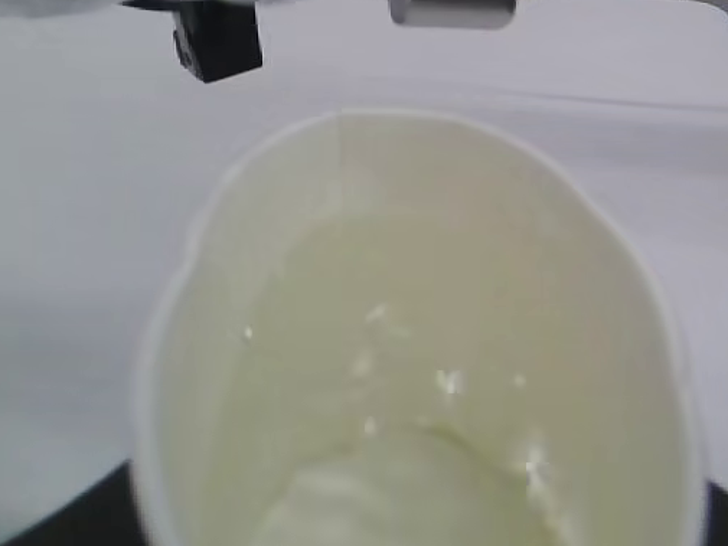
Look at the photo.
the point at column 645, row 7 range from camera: 0.508 m
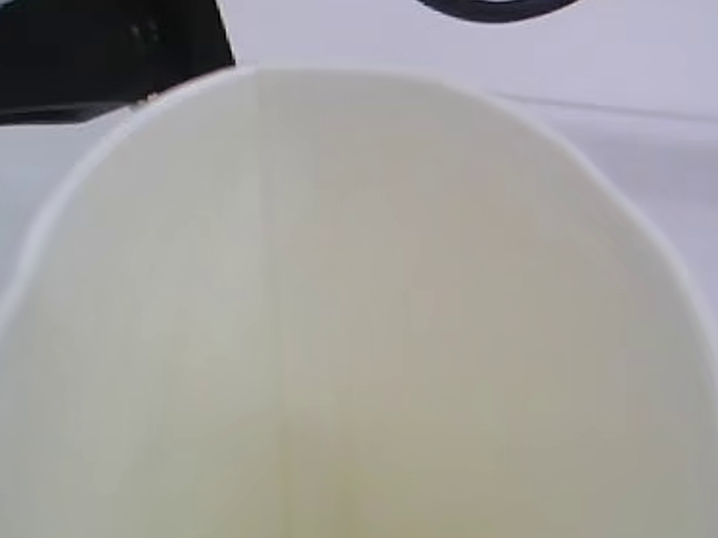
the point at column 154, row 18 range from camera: 0.171 m
